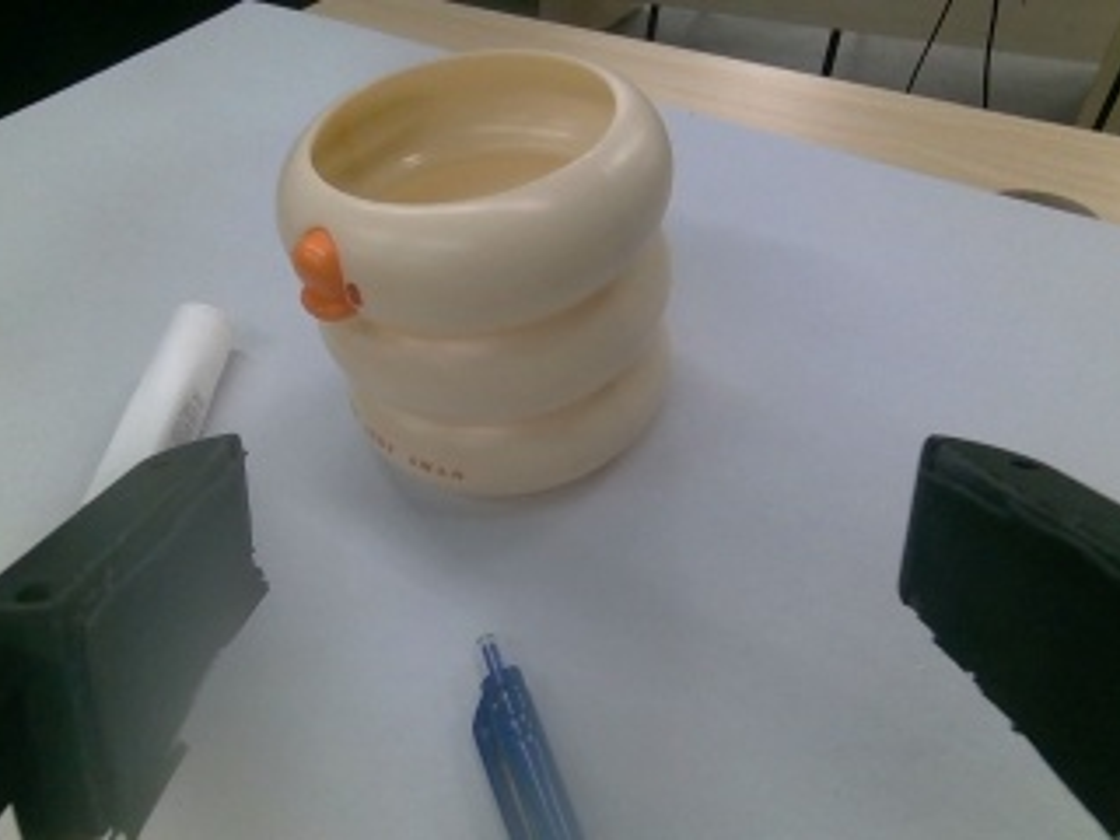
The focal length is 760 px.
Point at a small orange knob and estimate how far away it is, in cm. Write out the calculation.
Position in the image: (330, 295)
Edge pixels: (301, 239), (342, 320)
Apparent size = √((342 - 301)² + (320 - 239)²) = 91 px
Physical size ≈ 2.0 cm
Depth = focal length · physical size / apparent size = 760 · 2.0 / 91 = 16.7 cm
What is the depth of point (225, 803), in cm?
18.2
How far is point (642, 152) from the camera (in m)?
0.178
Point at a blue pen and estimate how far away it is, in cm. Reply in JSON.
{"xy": [526, 778], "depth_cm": 16.8}
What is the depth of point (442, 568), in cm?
21.8
